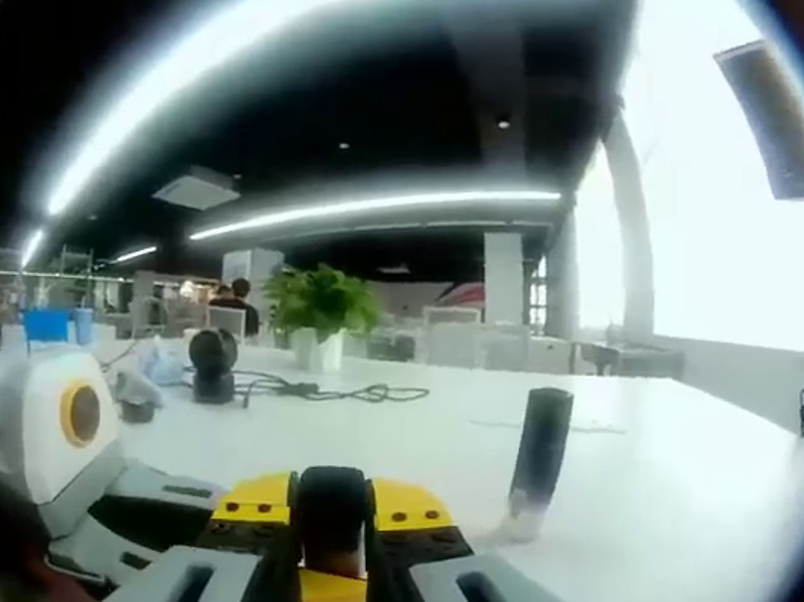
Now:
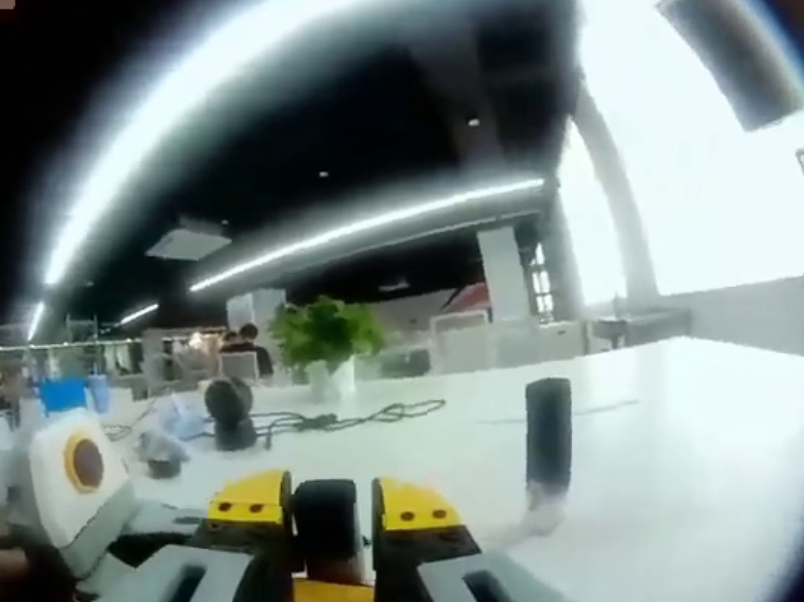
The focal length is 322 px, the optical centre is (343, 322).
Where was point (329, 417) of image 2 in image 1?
[311, 387]
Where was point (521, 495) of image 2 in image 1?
[503, 500]
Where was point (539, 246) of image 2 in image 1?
[543, 259]
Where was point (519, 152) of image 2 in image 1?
[542, 163]
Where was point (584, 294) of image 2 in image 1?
[580, 316]
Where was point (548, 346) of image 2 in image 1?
[535, 358]
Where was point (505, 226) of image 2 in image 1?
[514, 233]
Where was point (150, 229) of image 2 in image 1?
[160, 172]
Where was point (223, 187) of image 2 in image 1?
[241, 141]
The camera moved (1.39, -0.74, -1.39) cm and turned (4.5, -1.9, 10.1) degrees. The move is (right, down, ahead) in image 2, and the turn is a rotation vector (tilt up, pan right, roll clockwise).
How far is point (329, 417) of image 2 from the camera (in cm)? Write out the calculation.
In image 1: (311, 387)
Lens distortion: small
Corrected for the turn = (311, 387) rotated by (-4.5, 1.9, -10.1) degrees = (336, 417)
Parallax in x = 336 − 329 = 7 px, too small to triangulate
Depth ≈ 65.9 cm
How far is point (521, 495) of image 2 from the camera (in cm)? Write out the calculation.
In image 1: (503, 500)
Lens distortion: too large to triangulate
Depth ≈ 24.7 cm
